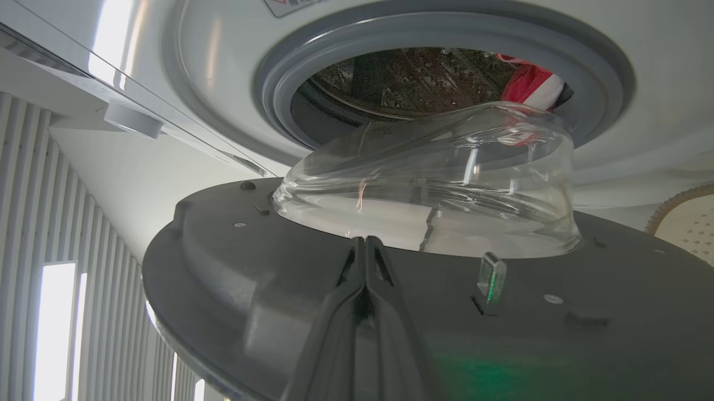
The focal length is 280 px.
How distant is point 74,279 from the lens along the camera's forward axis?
4.035 feet

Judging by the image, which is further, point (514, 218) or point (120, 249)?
point (120, 249)

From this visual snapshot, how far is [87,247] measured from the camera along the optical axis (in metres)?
1.302

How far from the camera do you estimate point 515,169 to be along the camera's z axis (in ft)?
0.515

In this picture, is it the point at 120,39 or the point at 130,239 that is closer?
the point at 120,39

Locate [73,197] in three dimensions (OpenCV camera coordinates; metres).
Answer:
(-1.373, -0.128, 1.258)

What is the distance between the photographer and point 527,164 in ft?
0.516

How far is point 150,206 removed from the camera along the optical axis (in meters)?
1.411

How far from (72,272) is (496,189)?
1797mm

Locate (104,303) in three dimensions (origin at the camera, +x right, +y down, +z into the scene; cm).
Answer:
(-131.1, 41.4, 136.3)

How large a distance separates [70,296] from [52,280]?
111mm

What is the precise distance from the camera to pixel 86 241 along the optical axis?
1305 millimetres

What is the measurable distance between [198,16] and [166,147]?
1407mm

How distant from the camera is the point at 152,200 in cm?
139.3

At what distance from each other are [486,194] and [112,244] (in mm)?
1901

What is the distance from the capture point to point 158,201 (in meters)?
1.400
